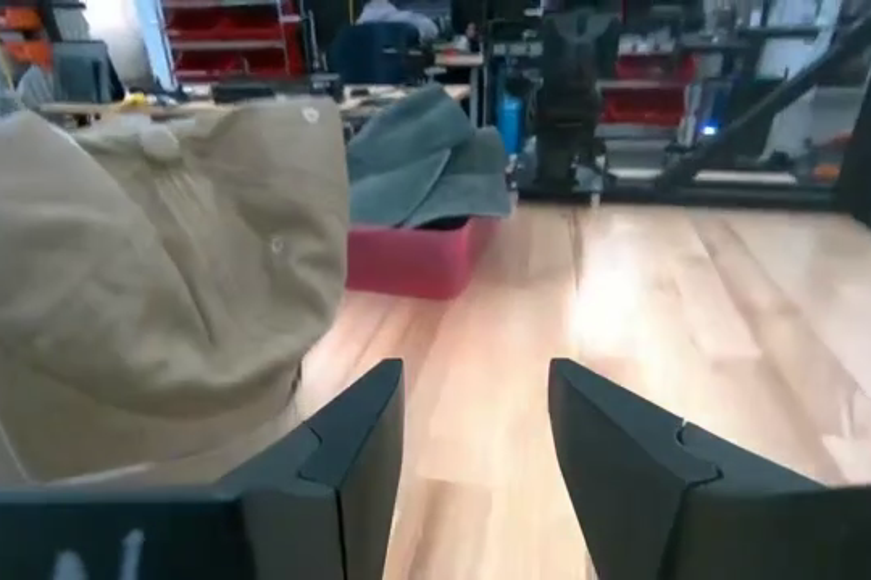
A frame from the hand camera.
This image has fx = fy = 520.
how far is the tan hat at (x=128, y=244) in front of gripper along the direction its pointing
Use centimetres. 7.8 centimetres
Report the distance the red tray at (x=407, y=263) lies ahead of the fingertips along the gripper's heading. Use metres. 0.365 metres
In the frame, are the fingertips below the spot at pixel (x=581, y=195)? yes
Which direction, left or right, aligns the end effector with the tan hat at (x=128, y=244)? left
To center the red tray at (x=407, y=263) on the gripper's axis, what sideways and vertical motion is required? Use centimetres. left 3.4 centimetres and down 8.1 centimetres
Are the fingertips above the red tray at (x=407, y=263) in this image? no
